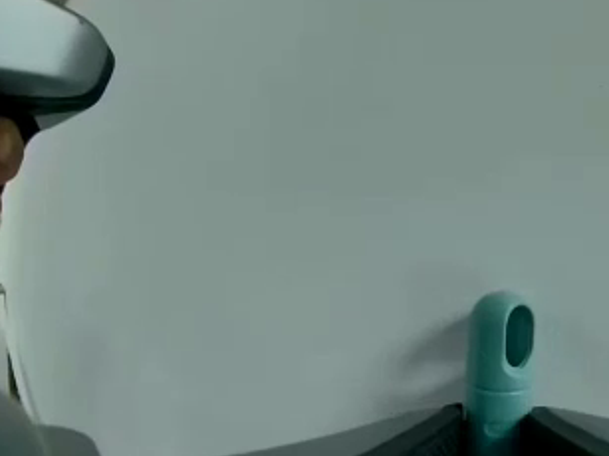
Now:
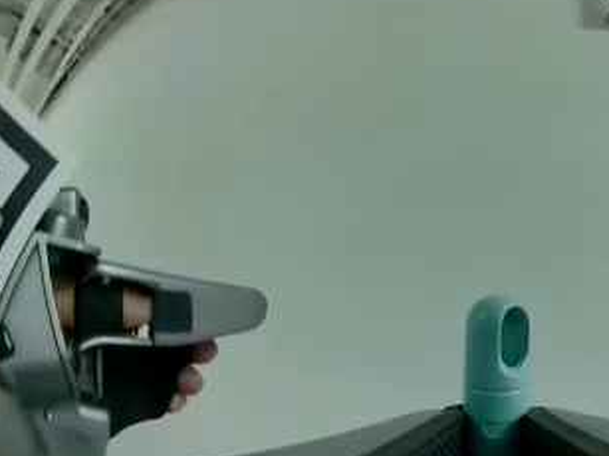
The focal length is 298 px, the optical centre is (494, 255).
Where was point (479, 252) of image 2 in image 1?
out of view
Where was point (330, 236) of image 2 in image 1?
[275, 15]
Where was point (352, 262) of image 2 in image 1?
[300, 36]
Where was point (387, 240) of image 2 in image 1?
out of view
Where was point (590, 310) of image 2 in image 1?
out of view
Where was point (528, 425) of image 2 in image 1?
on the gripper
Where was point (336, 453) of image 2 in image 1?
on the gripper
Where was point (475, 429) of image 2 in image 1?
on the gripper
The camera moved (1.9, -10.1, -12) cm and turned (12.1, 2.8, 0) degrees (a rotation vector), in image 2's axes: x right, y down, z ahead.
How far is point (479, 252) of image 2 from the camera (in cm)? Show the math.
Same point in image 1: out of view, so can't triangulate
Estimated depth ≈ 26.3 cm
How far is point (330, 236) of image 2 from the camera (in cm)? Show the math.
Same point in image 1: (275, 15)
Lens distortion: too large to triangulate
Estimated depth ≈ 27.2 cm
